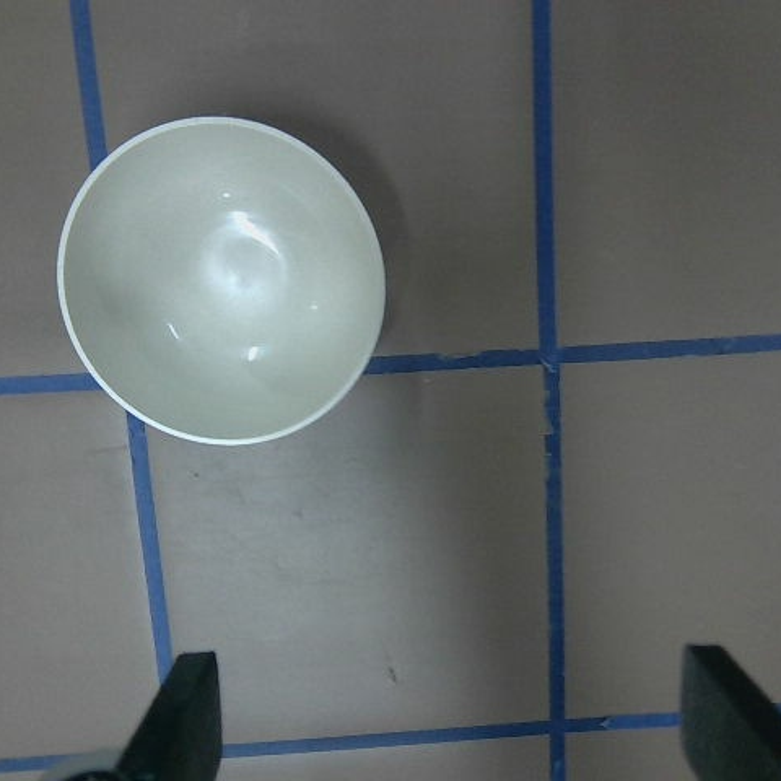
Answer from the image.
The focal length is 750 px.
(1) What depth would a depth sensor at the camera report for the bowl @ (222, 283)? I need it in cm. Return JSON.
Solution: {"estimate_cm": 41.5}
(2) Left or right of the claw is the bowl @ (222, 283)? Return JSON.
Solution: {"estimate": "left"}
